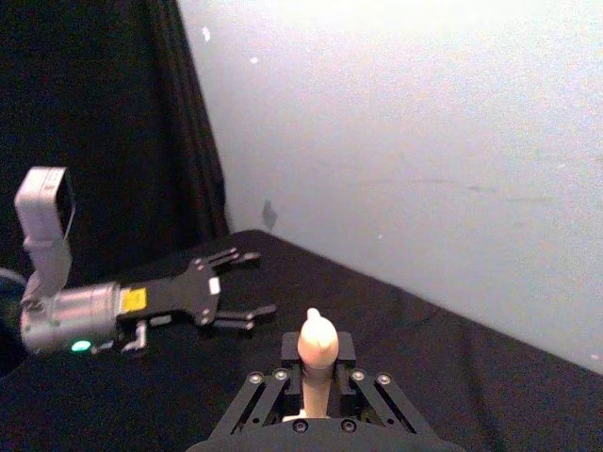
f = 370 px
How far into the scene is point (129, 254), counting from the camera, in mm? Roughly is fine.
962 mm.
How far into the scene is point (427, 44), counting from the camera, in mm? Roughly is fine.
418 mm.
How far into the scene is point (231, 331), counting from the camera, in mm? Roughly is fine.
349 mm.
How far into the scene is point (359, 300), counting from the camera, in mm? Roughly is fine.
550 mm.
